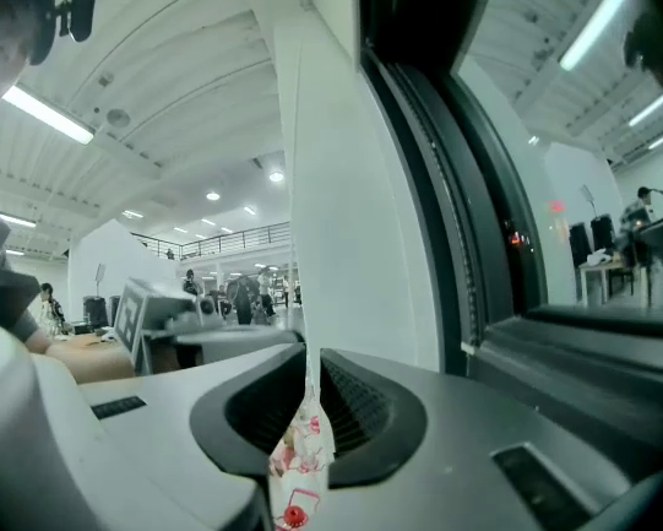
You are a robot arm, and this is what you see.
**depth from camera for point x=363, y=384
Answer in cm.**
Roughly 6.9 cm.

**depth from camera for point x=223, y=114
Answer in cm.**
Roughly 120.1 cm.

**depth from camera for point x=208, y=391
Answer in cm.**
Roughly 5.0 cm.

